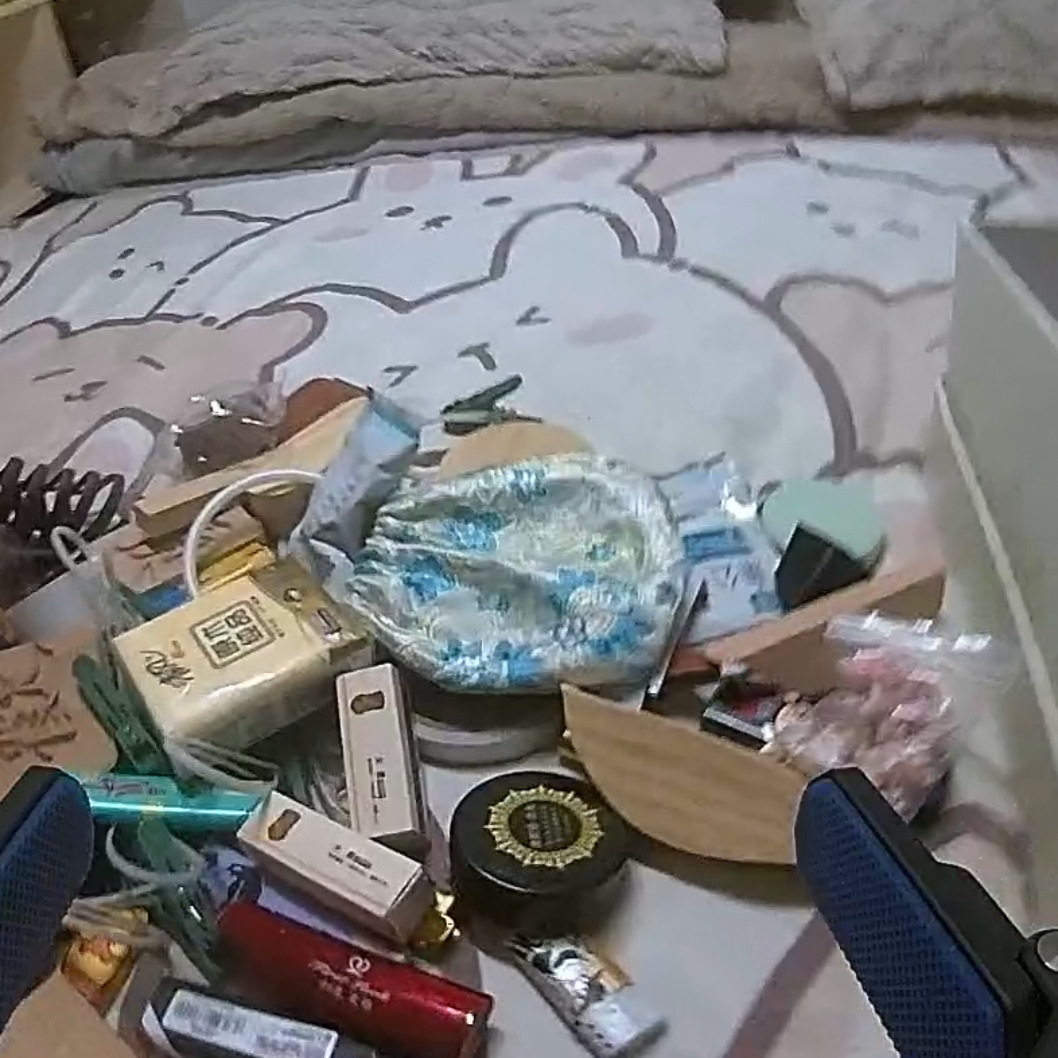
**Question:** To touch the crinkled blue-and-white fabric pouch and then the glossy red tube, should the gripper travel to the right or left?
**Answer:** left

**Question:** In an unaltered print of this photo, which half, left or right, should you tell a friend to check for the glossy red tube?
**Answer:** left

